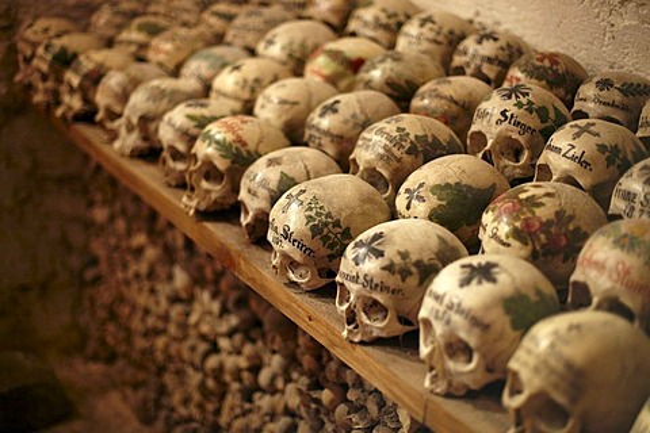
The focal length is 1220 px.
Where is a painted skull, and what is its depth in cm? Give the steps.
Position in the image: (480, 320)
Endpoints: (425, 387), (527, 263)
Span in the image = √((527 − 425)² + (387 − 263)²) = 161 px
Actual span ≈ 17.0 cm
Depth = focal length × actual span / span in the image = 1220 × 17.0 / 161 = 128.8 cm
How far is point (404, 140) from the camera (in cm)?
161.1
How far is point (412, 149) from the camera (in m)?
1.61
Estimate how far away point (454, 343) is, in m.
1.33
